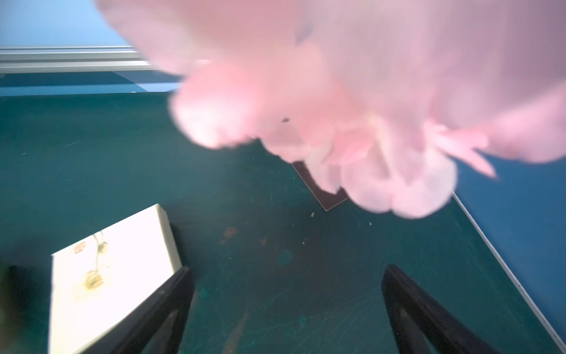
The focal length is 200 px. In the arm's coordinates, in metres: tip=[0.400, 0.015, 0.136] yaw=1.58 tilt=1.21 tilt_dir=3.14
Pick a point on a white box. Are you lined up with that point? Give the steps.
White box: at (138, 255)
Spot straight below the gripper: (283, 324)
Error right in the image ≈ -0.135 m
Error up in the image ≈ 0.042 m
Image right, in the arm's axes = (cos(yaw), sin(yaw)) = (cos(1.58), sin(1.58)) = (-0.009, 1.000)
Image up, in the arm's axes = (-sin(yaw), cos(yaw)) = (-1.000, -0.009)
Move = error right × image right + error up × image up = -0.135 × (-0.009, 1.000) + 0.042 × (-1.000, -0.009) = (-0.041, -0.135) m
New position = tip + move = (0.400, 0.015) + (-0.041, -0.135) = (0.359, -0.120) m
Length of the move = √((-0.041)² + (-0.135)²) = 0.141 m
Lined up (within 0.02 m)? 0.141 ≥ 0.02, so no
